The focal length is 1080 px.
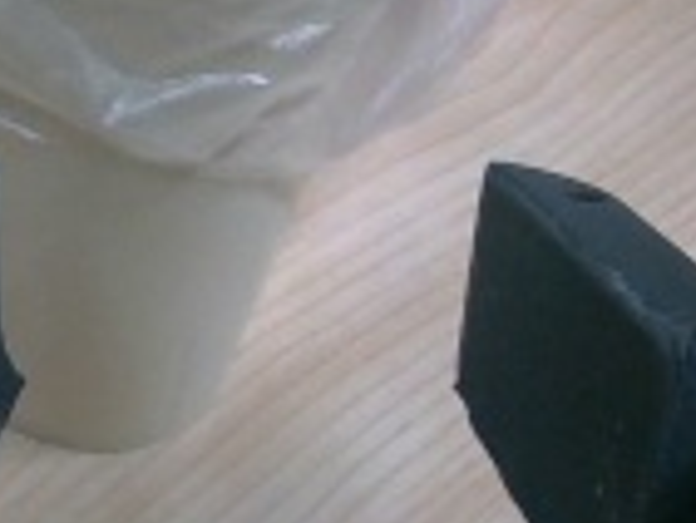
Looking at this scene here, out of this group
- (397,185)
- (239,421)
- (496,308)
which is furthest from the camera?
(397,185)

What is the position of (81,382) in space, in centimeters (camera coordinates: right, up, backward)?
(-4.5, -2.1, -17.7)

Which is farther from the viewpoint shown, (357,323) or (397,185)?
(397,185)

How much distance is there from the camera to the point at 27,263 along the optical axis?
6.03 inches

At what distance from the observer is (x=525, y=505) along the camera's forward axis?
0.094 meters

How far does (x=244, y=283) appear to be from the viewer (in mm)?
171

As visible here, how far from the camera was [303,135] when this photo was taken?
0.456 feet

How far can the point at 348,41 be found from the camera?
0.127 metres

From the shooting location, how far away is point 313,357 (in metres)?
0.223

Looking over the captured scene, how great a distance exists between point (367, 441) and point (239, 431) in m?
0.025

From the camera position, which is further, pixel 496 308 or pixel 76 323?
pixel 76 323

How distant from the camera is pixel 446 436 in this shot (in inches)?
8.66

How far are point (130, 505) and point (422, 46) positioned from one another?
0.318 feet

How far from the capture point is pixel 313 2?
4.56 inches

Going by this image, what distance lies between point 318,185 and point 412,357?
0.049m

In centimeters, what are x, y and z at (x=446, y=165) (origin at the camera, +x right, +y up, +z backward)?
(2.3, 2.3, -26.8)

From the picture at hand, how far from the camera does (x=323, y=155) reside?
15.1 cm

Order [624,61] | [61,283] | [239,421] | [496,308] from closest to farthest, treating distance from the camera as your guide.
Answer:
1. [496,308]
2. [61,283]
3. [239,421]
4. [624,61]

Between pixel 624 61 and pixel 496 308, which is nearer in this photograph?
pixel 496 308

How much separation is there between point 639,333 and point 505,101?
8.49 inches

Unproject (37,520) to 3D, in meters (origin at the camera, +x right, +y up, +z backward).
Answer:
(-0.055, -0.046, -0.186)
